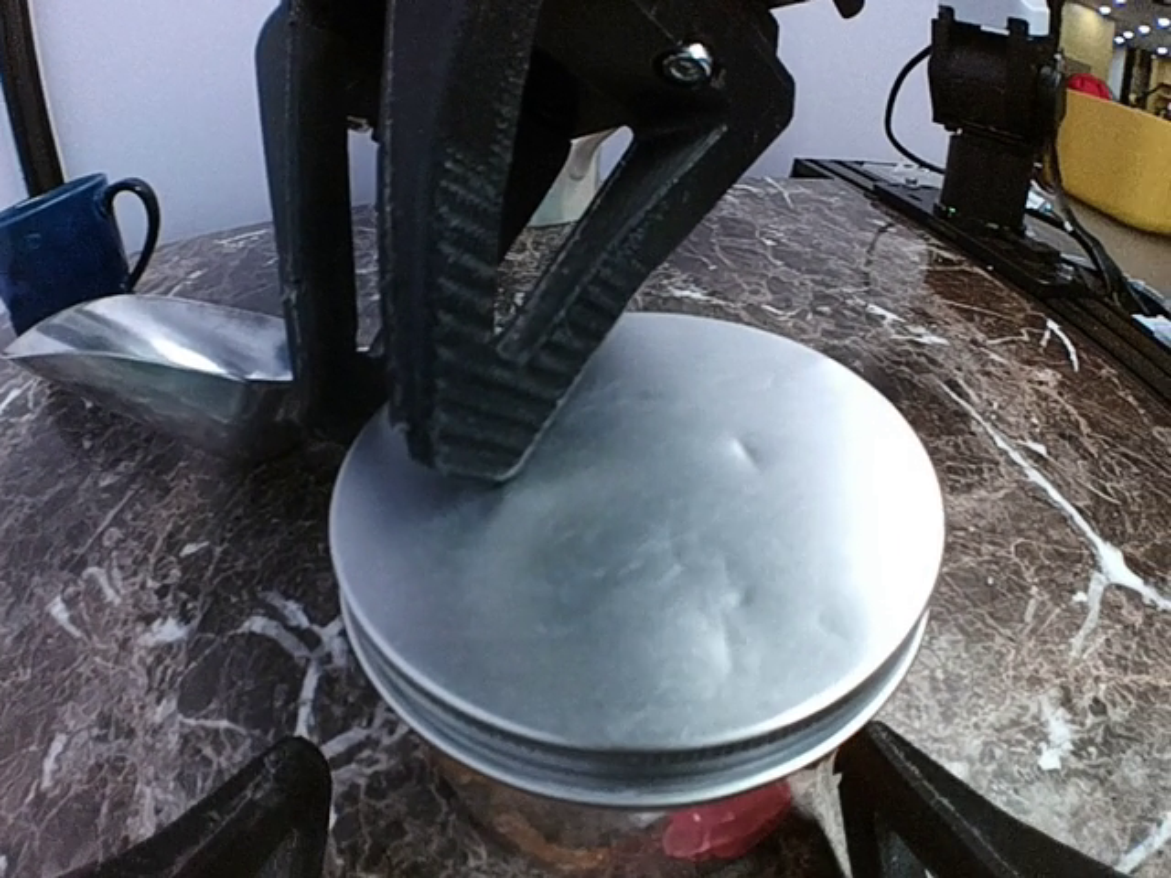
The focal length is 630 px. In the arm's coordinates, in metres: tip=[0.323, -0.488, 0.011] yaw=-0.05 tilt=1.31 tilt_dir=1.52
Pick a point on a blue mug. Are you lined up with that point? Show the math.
Blue mug: at (63, 255)
Going straight down, the gripper lands at: (587, 774)
Error right in the picture ≈ -0.281 m
Error up in the picture ≈ 0.225 m
Picture right, in the arm's axes = (cos(yaw), sin(yaw)) = (cos(-0.05), sin(-0.05)) = (0.999, -0.050)
Picture up, in the arm's axes = (-sin(yaw), cos(yaw)) = (0.050, 0.999)
Move = error right × picture right + error up × picture up = -0.281 × (0.999, -0.050) + 0.225 × (0.050, 0.999) = (-0.269, 0.239) m
Goal = tip + move = (0.323, -0.488) + (-0.269, 0.239) = (0.054, -0.249) m
Distance to move = √((-0.269)² + 0.239²) = 0.360 m
Lined up (within 0.02 m)? 0.360 ≥ 0.02, so no
